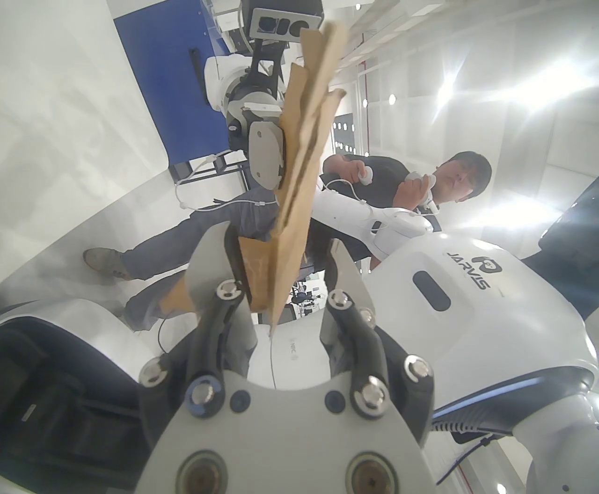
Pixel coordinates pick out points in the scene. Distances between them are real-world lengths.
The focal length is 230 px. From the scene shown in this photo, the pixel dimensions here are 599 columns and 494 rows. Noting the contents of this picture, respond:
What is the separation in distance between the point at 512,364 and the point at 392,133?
7.427m

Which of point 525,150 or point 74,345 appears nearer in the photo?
point 74,345

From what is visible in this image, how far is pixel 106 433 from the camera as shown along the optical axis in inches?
19.76

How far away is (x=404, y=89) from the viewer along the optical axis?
5.594m

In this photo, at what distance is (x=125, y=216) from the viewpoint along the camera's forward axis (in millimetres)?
1311

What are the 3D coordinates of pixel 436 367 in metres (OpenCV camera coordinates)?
(0.174, 0.144, 0.258)

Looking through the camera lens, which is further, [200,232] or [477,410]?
[200,232]

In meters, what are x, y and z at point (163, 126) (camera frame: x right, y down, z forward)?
(-0.376, -0.355, 0.641)

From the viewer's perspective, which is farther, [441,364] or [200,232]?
[200,232]

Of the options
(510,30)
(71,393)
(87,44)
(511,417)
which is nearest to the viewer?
(511,417)

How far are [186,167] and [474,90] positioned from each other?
5.483 m

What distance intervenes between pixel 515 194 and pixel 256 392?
5733 mm

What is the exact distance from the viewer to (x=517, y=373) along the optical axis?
22.3 cm

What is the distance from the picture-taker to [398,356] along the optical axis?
0.237ft

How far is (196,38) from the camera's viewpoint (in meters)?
0.569

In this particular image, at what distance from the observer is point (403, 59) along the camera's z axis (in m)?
5.376

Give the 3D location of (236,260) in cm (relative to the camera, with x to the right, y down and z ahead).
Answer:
(-2.6, 0.6, 10.8)

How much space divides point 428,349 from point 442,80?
21.496 ft

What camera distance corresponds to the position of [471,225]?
463.9 centimetres

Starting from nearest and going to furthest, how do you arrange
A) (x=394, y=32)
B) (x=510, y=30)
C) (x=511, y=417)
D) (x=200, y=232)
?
(x=511, y=417), (x=200, y=232), (x=510, y=30), (x=394, y=32)

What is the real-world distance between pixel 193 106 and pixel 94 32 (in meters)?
0.275

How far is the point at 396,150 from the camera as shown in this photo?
627.9 centimetres

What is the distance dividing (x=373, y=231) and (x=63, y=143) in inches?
23.74
